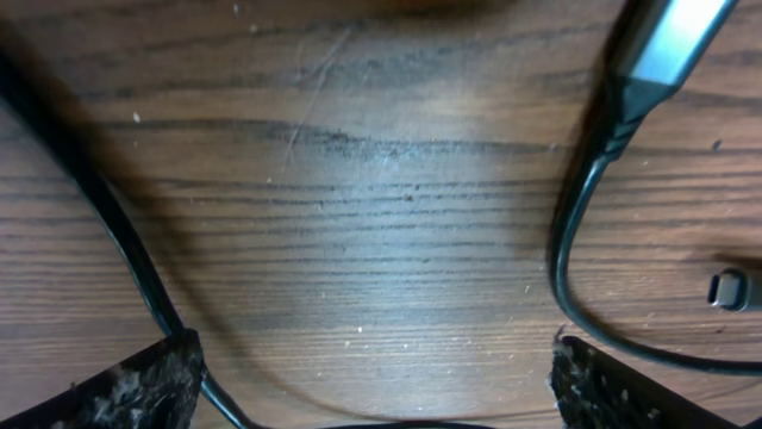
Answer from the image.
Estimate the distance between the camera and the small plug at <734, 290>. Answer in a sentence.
In camera coordinates, the small plug at <734, 290> has a depth of 97 mm.
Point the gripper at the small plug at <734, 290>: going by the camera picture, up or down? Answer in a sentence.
The gripper, to aim squarely at the small plug at <734, 290>, must move in the image up.
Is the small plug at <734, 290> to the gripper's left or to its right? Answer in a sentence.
The lateral correction needed for the small plug at <734, 290> is to the right.
